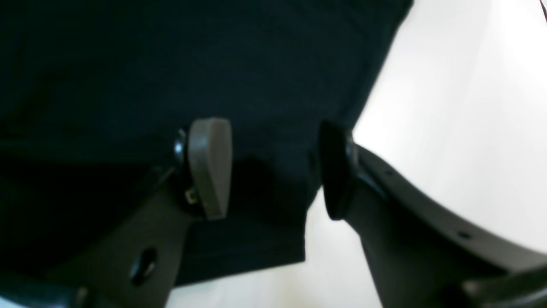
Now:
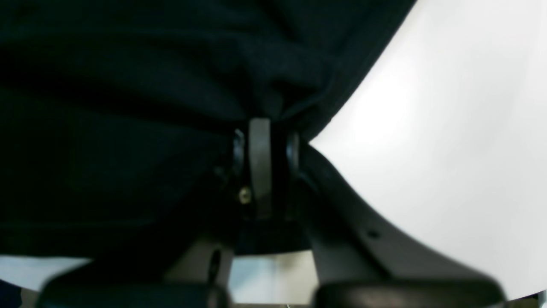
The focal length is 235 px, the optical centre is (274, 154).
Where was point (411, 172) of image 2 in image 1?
hidden
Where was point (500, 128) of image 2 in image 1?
[434, 192]
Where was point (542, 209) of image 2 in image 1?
hidden
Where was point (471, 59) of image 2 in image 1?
[406, 147]
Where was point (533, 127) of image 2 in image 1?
[456, 189]
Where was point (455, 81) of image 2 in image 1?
[398, 162]
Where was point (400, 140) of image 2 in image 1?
hidden
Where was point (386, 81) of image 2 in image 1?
hidden
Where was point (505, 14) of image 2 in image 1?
[424, 117]
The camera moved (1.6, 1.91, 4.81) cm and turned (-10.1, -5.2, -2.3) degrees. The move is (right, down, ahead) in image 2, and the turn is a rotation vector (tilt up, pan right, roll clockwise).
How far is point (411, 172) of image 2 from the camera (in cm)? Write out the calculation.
Match in image 1: hidden, so can't triangulate
Depth by eye ≈ 13.4 cm
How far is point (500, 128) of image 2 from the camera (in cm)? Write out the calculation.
Match in image 1: (434, 192)
Lens distortion: small
Corrected for the turn = (434, 192) rotated by (10.1, 5.2, 2.3) degrees = (463, 159)
Parallax in x = 463 - 500 = -37 px
Pixels from centre = 463 - 274 = 189 px
Depth = (focal length × move right - pixels from centre × move ahead) / parallax = (235 × 1.6 - 189 × 4.81) / (-37) = (376 - 909.09) / (-37) = -533.09 / (-37) = 14.4 cm
